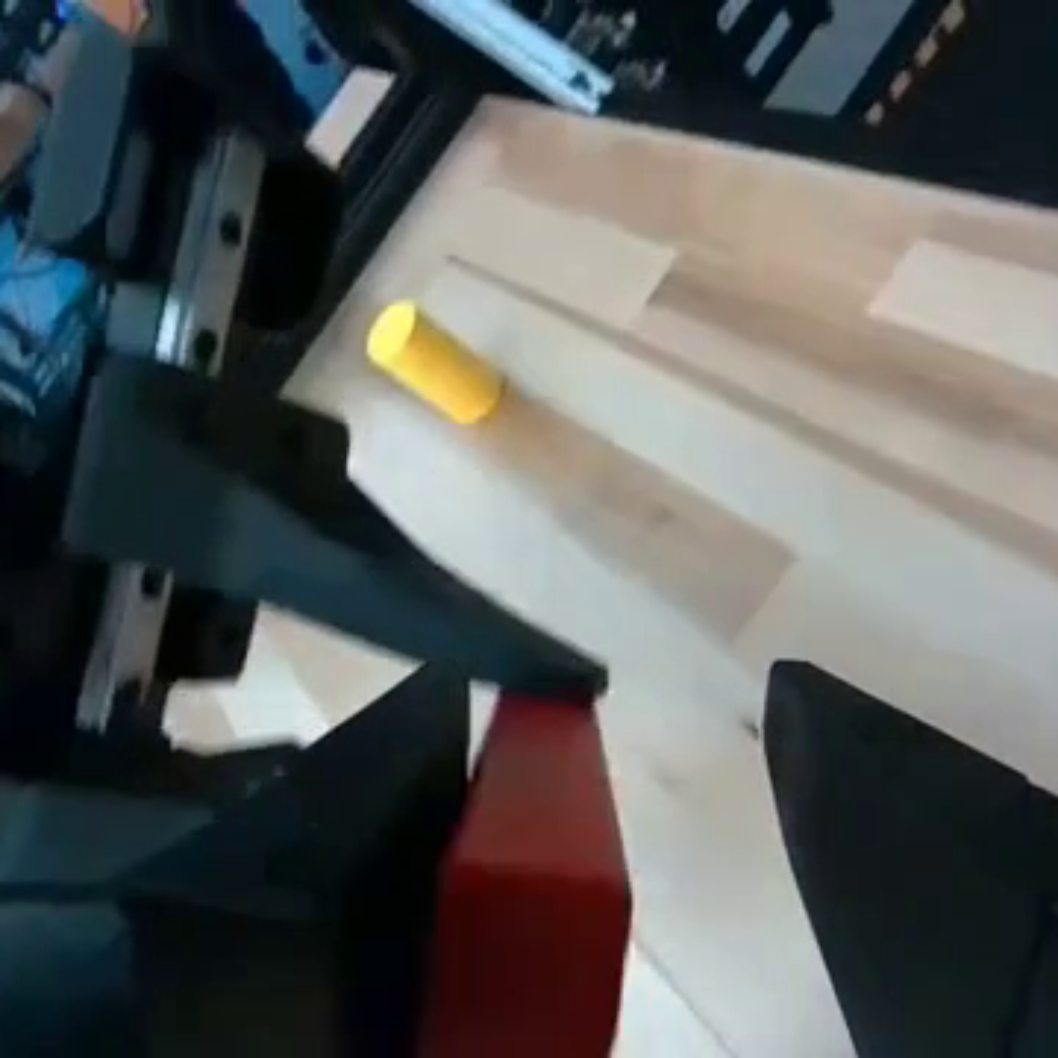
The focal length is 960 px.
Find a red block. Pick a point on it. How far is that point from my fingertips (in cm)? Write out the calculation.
Where the fingertips would meet: pixel (625, 704), depth ≈ 11.0 cm
Red block: pixel (533, 891), depth ≈ 6.7 cm
Ahead = object depth - fingertip depth = 6.7 - 11.0 = -4.3 cm
Right of the fingertips ≈ -1.0 cm
Down from the fingertips ≈ 0.6 cm
Distance = √(ahead² + right² + down²) = √((-4.3)² + (-1.0)² + 0.6²) = 4.5 cm
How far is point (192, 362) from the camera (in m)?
0.159
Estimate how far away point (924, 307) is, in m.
0.330
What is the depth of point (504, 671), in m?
0.128
